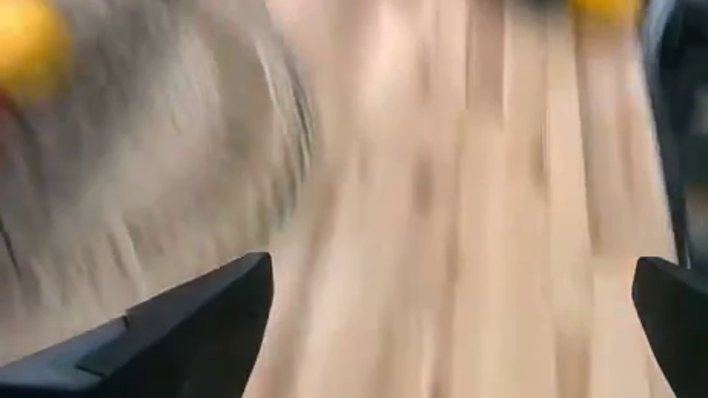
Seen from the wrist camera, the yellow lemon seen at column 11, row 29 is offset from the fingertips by 0.27 metres to the left.
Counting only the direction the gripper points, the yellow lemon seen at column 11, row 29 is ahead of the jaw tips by 0.23 metres.
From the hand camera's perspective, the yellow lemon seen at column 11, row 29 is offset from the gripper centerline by 0.05 metres up.
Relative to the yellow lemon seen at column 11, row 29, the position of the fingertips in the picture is lower.
